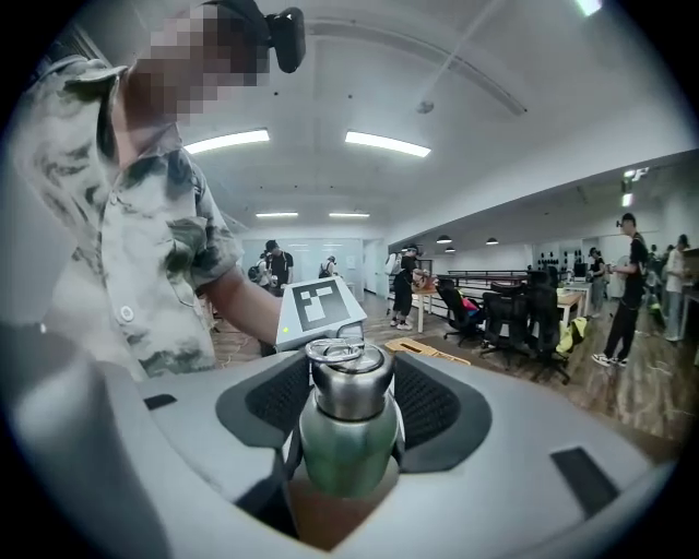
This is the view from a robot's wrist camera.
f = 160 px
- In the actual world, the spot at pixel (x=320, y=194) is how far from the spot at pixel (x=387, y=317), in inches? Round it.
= 173
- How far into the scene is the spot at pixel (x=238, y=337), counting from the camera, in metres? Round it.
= 2.64
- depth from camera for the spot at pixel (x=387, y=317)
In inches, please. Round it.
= 156
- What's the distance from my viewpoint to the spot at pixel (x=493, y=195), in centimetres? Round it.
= 219
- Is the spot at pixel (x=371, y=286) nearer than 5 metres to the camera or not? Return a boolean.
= False
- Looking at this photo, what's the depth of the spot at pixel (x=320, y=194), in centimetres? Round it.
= 520
